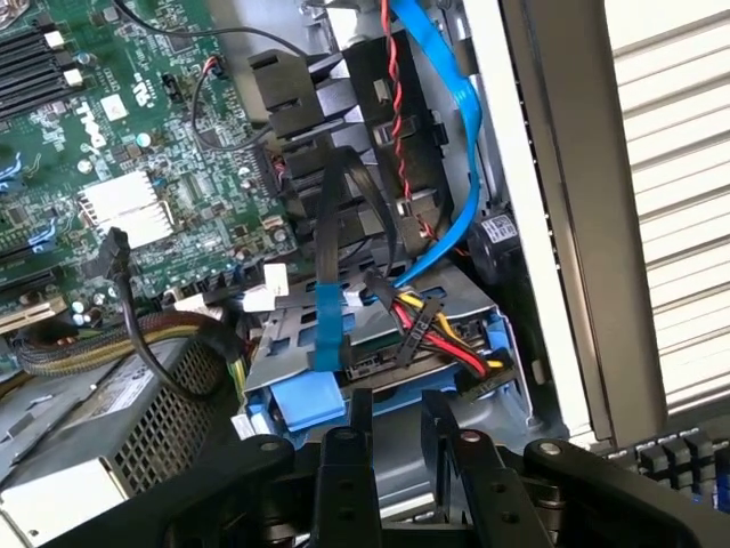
Guess how far the point at [584, 397] is from the lens.
18.2 cm

How far is the point at [584, 397] located from the point at [489, 353]?
4.2 cm

What's the camera's distance to the point at [342, 484]?
8.5 cm

Has the point at [489, 353] got more than 9.4 cm of space between it and the camera? (Y/N)
Y

Which one is less deep in the scene, the point at [262, 470] or the point at [368, 133]?
The point at [262, 470]

In this picture, how far from the camera is the point at [88, 169]?
28.2 cm

In this picture, how far from the camera is the point at [55, 454]?
19.3 cm

